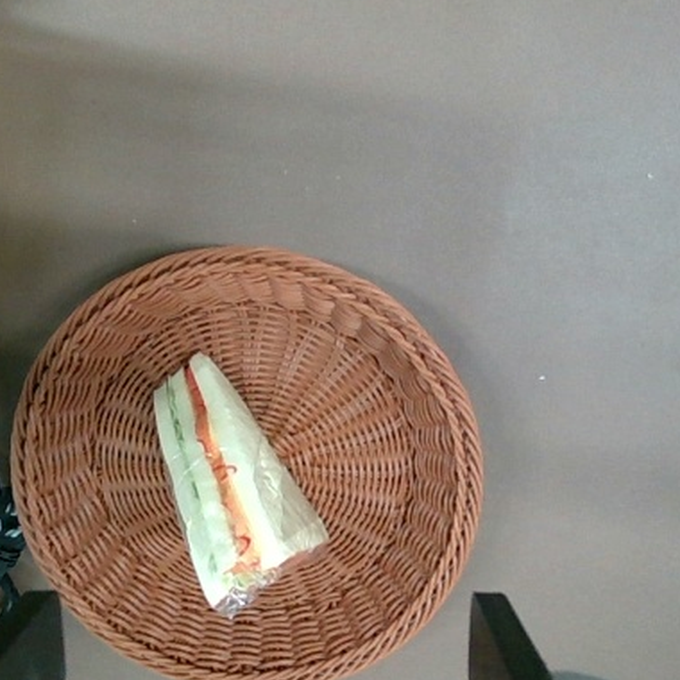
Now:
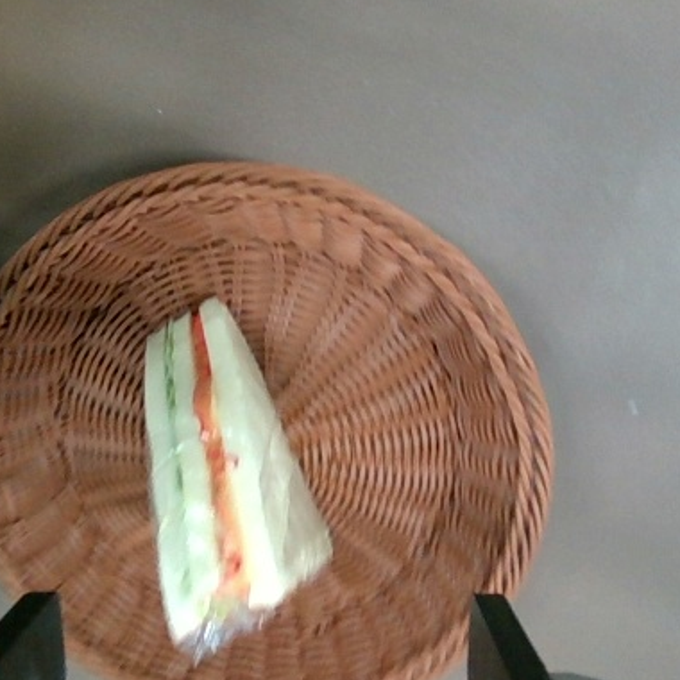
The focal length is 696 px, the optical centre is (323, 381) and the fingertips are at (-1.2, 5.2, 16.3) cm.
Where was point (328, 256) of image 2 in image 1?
[280, 305]
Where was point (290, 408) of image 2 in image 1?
[273, 427]
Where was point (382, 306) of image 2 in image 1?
[328, 336]
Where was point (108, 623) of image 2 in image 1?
[161, 627]
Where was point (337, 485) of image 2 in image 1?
[321, 482]
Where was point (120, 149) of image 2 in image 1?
[109, 254]
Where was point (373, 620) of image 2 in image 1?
[371, 586]
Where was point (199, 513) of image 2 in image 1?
[213, 511]
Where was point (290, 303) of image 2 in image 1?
[258, 346]
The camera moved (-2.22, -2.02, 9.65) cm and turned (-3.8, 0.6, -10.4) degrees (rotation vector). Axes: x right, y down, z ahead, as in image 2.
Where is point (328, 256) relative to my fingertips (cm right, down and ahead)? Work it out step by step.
Match in image 1: (280, 305)
Lens distortion: small
Without the rotation = (280, 305) rotated by (3.8, -0.6, 10.4) degrees = (291, 251)
Disparity in x = 291 - 328 = -37 px
Pixels from centre = 291 - 323 = -32 px
Depth = (focal length · move right - pixels from centre · move ahead) / disparity = (696 · (-2.22) - (-32) · 9.65) / (-37) = (-1545.12 - (-308.8)) / (-37) = -1236.32 / (-37) = 33.4 cm
Right of the camera = (x - centre x) · depth / focal length = (328 - 323) · 33.4 / 696 = 0.2 cm
Down from the camera = (y - centre y) · depth / focal length = (256 - 381) · 33.4 / 696 = -6.0 cm
From the fingertips = (right, down, depth) - fingertips = (0.2, -6.0, 33.4) - (-1.2, 5.2, 16.3) = (1.4, -11.2, 17.1) cm
Between the fingers? no
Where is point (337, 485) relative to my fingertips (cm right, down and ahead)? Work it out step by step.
Match in image 1: (321, 482)
Lens distortion: small
Without the rotation = (321, 482) rotated by (3.8, -0.6, 10.4) degrees = (300, 433)
Disparity in y = 433 - 485 = -52 px
Pixels from centre = 433 - 381 = 52 px
Depth = (focal length · move down - pixels from centre · move ahead) / disparity = (696 · (-2.02) - 52 · 9.65) / (-52) = (-1405.92 - 501.8) / (-52) = -1907.72 / (-52) = 36.7 cm
Right of the camera = (x - centre x) · depth / focal length = (337 - 323) · 36.7 / 696 = 0.7 cm
Down from the camera = (y - centre y) · depth / focal length = (485 - 381) · 36.7 / 696 = 5.5 cm
From the fingertips = (right, down, depth) - fingertips = (0.7, 5.5, 36.7) - (-1.2, 5.2, 16.3) = (1.9, 0.3, 20.4) cm
Between the fingers? no
